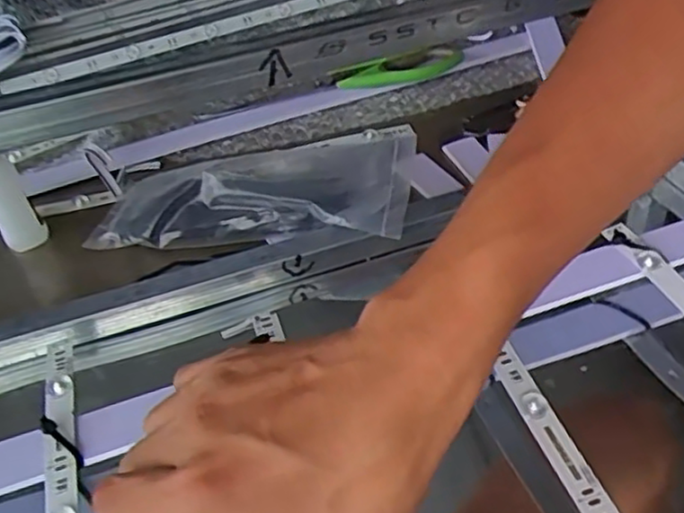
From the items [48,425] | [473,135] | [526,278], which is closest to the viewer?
[526,278]

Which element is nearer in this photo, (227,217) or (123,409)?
(123,409)

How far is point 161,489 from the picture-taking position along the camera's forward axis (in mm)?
230

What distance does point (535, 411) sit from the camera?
0.324m

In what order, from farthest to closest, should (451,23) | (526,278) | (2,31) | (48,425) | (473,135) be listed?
1. (2,31)
2. (473,135)
3. (451,23)
4. (48,425)
5. (526,278)

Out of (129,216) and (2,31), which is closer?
(129,216)

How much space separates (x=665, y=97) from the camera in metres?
0.262

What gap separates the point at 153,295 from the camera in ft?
1.344

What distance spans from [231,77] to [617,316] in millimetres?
451

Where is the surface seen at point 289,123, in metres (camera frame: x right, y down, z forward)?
(-0.044, -0.111, 0.572)

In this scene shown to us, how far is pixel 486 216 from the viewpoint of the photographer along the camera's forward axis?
0.255 meters

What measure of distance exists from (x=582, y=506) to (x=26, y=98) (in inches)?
22.22

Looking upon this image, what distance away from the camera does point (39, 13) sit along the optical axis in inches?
27.45

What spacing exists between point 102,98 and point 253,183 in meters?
0.284

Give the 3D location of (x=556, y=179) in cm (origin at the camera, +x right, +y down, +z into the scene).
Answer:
(7.9, -2.8, 25.1)

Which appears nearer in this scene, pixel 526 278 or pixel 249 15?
pixel 526 278

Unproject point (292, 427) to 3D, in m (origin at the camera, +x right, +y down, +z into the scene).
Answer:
(-0.017, 0.058, 0.234)

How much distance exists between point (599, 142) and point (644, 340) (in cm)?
21.2

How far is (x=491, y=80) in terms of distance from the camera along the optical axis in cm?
60.1

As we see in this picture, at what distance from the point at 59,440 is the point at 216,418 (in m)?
0.126

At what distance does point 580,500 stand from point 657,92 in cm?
17.1

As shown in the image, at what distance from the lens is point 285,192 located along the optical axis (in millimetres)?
444

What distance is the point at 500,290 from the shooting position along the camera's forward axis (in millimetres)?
245
